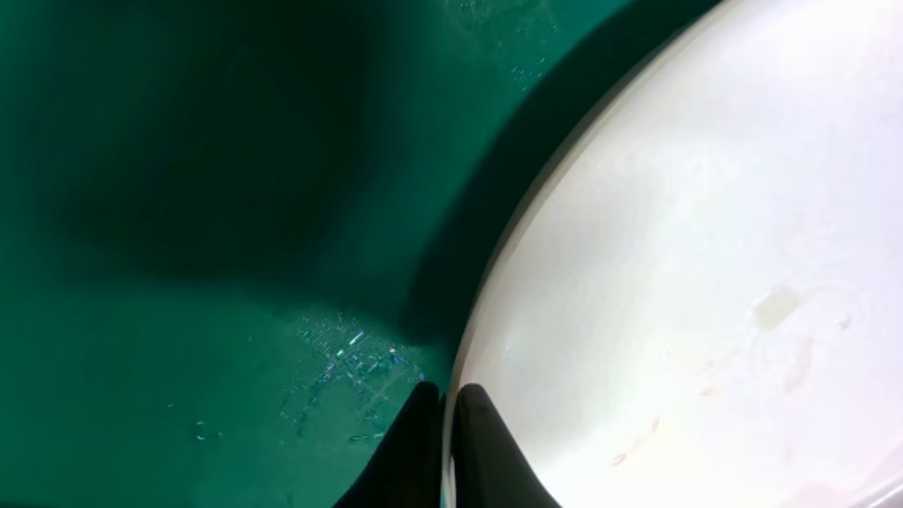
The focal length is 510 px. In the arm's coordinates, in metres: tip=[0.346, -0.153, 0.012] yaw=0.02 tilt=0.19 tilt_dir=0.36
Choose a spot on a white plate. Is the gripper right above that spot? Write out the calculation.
White plate: pixel (714, 258)
Spot straight below the gripper: (432, 357)
Gap right in the image ≈ 0.065 m
Gap up in the image ≈ 0.018 m
Image right, in the arm's axes = (cos(yaw), sin(yaw)) = (cos(0.02), sin(0.02)) = (1.000, 0.020)
Image up, in the arm's axes = (-sin(yaw), cos(yaw)) = (-0.020, 1.000)
Move = gap right × image right + gap up × image up = 0.065 × (1.000, 0.020) + 0.018 × (-0.020, 1.000) = (0.065, 0.019) m
Target = tip + move = (0.346, -0.153) + (0.065, 0.019) = (0.411, -0.134) m
Distance to move = √(0.065² + 0.019²) = 0.068 m
Lined up (within 0.02 m)? 0.068 ≥ 0.02, so no
